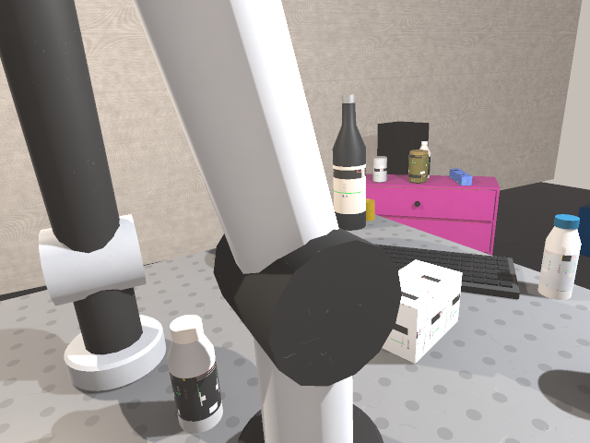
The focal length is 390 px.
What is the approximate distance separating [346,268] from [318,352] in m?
0.054

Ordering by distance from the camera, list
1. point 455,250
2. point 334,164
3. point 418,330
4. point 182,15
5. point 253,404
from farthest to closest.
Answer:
point 334,164 → point 455,250 → point 418,330 → point 253,404 → point 182,15

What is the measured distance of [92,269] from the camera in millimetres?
418

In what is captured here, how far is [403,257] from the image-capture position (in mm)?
712

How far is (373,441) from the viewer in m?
0.328

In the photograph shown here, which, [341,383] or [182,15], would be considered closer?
[182,15]

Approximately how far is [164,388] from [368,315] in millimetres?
314

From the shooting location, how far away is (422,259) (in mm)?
700

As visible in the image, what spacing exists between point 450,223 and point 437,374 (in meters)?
1.492

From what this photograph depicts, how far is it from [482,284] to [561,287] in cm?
10.6

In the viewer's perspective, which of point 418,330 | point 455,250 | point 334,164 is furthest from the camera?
point 334,164

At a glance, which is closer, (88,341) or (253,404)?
(253,404)

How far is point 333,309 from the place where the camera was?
23.2cm

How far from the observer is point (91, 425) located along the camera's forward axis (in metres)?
0.405

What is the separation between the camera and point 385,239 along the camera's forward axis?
0.847m

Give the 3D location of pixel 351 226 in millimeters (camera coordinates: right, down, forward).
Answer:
(132, 12, 909)

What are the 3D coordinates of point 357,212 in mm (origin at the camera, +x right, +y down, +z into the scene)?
(143, -20, 900)

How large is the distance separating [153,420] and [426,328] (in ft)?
1.055

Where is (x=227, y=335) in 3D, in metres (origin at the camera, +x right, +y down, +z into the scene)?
(-0.094, 0.158, 0.543)

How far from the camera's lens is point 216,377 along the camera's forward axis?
39.0 cm

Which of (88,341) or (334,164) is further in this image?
(334,164)

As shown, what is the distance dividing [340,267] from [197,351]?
20.8 centimetres

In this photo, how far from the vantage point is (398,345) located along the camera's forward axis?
18.75 inches
